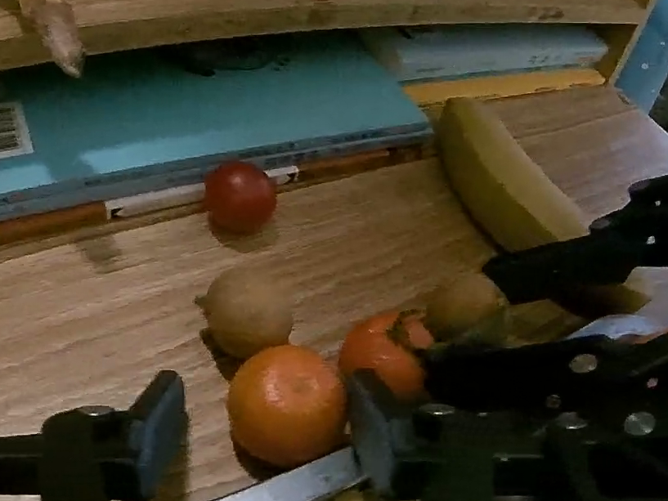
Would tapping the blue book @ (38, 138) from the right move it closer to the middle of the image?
no
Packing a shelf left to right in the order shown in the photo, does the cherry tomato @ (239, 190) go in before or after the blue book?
after
